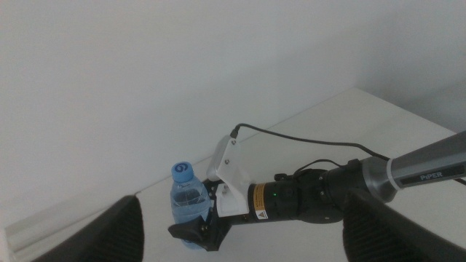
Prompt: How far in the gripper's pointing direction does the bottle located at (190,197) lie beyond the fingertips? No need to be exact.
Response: 32 cm

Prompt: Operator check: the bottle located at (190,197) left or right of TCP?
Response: left

